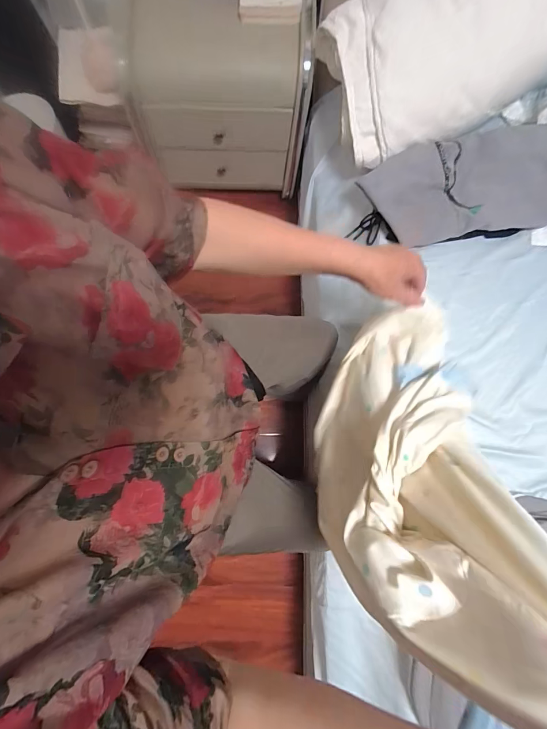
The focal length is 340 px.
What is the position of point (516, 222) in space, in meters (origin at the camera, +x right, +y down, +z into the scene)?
(0.471, -0.276, 0.728)

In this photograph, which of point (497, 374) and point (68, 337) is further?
point (497, 374)

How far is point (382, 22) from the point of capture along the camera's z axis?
644 millimetres

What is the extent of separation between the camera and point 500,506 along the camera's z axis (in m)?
0.325

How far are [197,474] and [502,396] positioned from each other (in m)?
0.618

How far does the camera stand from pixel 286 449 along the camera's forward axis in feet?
3.554

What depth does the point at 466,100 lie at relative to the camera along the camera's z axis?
0.675 meters

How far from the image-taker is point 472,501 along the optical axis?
1.140ft

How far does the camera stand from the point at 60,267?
0.205 meters

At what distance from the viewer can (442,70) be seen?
66.0 centimetres

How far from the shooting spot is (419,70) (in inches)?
26.13

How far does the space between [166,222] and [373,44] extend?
62.7 centimetres

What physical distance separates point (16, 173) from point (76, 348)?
0.345 ft

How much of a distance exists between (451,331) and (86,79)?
50.98 inches

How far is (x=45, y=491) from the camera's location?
0.656ft

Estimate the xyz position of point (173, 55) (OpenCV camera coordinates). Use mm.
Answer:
(-284, -848, 959)

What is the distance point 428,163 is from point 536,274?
310 mm

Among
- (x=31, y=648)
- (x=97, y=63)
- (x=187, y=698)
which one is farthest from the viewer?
(x=97, y=63)

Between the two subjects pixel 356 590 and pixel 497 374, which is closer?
pixel 356 590

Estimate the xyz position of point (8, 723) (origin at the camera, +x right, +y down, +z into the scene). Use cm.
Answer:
(-13.8, 18.7, 16.0)

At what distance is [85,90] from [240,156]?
56.7 cm

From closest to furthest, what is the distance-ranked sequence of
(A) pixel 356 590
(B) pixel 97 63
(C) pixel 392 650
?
(A) pixel 356 590, (C) pixel 392 650, (B) pixel 97 63
